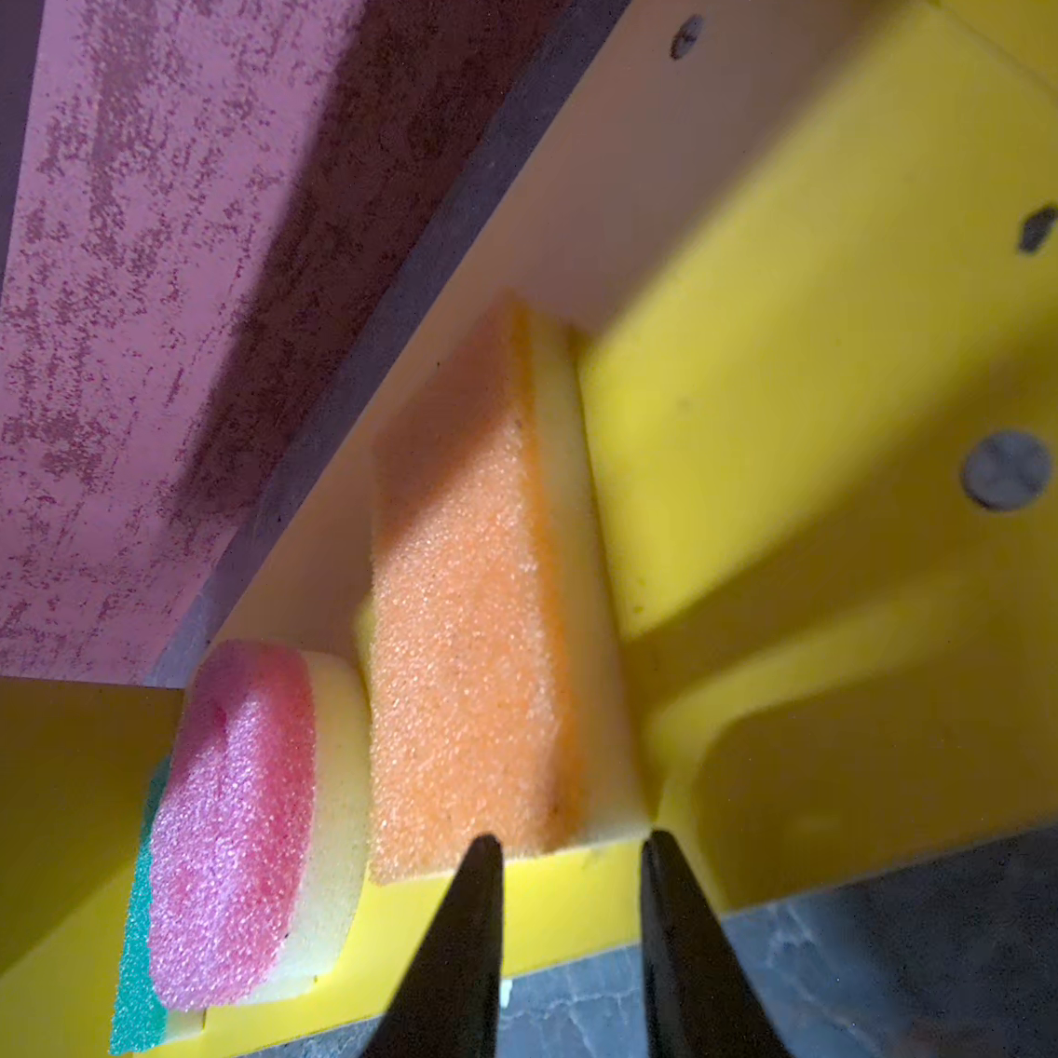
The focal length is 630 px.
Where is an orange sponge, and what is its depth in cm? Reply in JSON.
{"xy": [494, 670], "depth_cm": 12.5}
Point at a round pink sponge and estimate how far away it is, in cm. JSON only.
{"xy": [258, 837], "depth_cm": 16.9}
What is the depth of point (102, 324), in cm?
34.3
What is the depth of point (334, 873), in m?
0.178
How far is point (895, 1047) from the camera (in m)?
0.085
